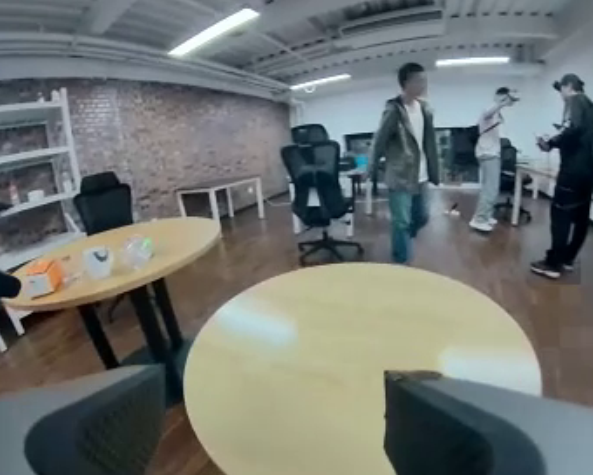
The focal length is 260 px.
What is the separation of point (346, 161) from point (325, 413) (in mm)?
3152

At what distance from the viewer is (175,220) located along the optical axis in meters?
1.385

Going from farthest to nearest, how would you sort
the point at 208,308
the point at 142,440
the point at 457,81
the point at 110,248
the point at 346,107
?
the point at 346,107
the point at 457,81
the point at 208,308
the point at 110,248
the point at 142,440

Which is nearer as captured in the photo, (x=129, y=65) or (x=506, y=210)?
(x=129, y=65)

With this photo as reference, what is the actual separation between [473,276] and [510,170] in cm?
252.8

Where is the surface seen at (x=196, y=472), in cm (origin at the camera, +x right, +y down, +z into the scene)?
(-35.3, 87.0, 73.7)

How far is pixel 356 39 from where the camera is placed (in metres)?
3.260

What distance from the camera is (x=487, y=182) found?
273.7cm

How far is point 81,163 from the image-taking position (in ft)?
7.988

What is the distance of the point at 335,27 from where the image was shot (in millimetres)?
3414

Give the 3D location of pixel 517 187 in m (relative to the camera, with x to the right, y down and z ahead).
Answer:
(2.720, -0.604, 2.732)

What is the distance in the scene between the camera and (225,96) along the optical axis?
4519 mm

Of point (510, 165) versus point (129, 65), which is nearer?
point (129, 65)

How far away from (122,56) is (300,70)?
3969 mm

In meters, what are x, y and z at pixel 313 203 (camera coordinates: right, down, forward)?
(0.142, -0.288, 2.220)

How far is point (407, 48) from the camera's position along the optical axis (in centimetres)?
418.5

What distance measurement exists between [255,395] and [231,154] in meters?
4.922

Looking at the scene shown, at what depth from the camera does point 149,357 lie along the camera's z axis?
1344 mm

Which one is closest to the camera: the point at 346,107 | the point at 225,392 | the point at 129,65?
the point at 225,392

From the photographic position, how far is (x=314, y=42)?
392.1cm

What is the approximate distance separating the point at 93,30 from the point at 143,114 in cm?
133.6

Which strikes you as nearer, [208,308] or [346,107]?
[208,308]

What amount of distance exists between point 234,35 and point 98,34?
1.549 meters
